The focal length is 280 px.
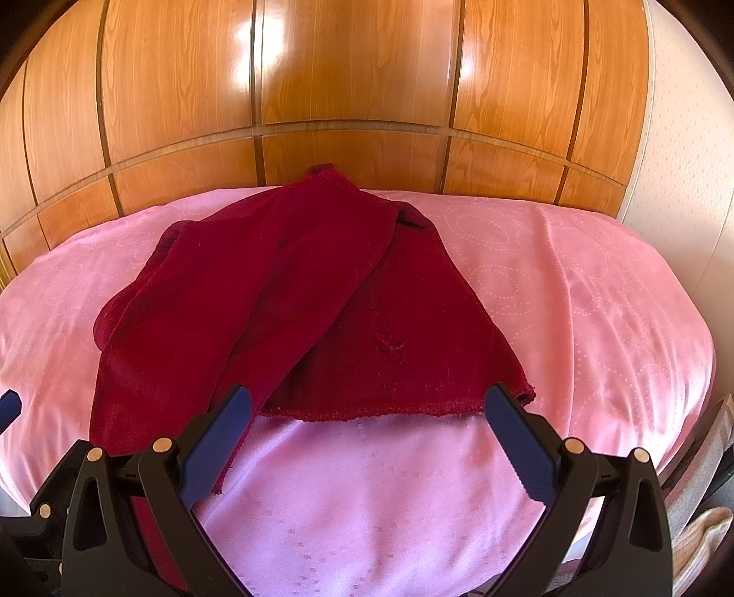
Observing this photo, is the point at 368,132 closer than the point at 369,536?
No

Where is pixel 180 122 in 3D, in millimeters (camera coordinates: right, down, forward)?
(-372, -364, 381)

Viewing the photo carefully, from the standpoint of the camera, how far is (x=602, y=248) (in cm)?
45.4

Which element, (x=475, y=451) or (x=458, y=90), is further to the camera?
(x=458, y=90)

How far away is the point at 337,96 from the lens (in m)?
0.418

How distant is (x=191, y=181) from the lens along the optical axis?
47.2 cm

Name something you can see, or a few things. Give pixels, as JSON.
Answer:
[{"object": "white wall", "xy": [679, 138]}]

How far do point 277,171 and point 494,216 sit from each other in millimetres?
446

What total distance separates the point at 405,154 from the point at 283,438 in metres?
0.539

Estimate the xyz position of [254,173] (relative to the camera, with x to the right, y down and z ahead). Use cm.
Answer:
(-22.9, -26.8, 49.7)

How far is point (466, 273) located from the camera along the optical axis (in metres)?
0.357

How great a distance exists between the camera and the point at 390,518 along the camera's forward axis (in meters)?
0.158

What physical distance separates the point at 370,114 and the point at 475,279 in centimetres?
37.1

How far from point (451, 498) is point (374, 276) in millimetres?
236

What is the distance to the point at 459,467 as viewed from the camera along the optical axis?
0.182 metres

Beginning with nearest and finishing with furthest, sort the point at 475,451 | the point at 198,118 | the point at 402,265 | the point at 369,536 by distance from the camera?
1. the point at 369,536
2. the point at 475,451
3. the point at 402,265
4. the point at 198,118

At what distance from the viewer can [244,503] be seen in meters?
0.154

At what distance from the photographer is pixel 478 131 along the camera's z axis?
484 millimetres
